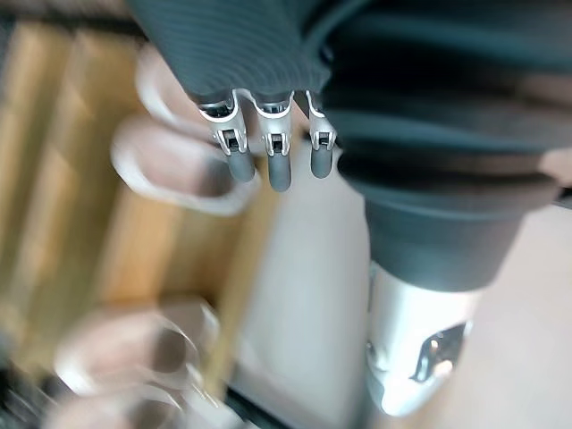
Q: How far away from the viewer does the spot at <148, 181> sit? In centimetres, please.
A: Roughly 31.1 cm.
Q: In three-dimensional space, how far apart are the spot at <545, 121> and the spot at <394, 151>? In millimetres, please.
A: Roughly 33 mm in a straight line.
